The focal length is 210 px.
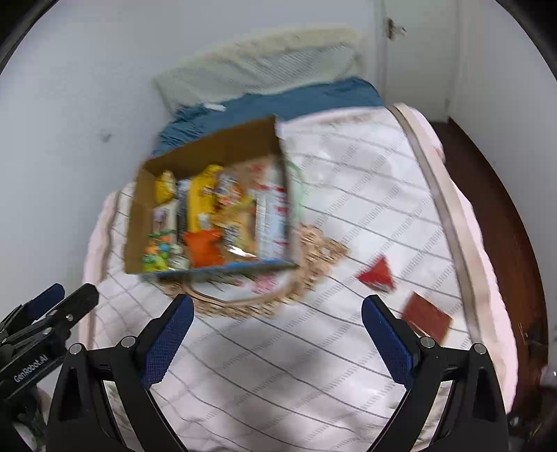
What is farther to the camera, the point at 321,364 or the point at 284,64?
the point at 284,64

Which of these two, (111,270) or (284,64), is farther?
(284,64)

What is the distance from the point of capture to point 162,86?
1.17m

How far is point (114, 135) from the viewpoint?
836 mm

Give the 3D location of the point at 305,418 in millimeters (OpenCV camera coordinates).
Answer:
(37, 250, 210)

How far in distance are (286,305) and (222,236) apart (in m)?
0.16

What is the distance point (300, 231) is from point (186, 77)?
5.117ft

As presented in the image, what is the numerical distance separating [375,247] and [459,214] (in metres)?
0.18

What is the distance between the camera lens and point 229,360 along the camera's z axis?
0.27m

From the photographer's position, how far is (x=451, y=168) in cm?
121.8

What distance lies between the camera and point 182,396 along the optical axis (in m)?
0.24

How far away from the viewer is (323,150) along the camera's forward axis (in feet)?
1.30

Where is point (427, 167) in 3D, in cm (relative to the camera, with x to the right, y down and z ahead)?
(28.3, -12.8, 32.0)

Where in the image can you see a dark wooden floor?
(504, 216)

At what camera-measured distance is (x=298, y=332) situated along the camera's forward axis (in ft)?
0.96

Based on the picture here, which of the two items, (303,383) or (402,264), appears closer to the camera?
(303,383)

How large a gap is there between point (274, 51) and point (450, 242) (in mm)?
1501

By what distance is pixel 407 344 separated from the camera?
0.06 metres
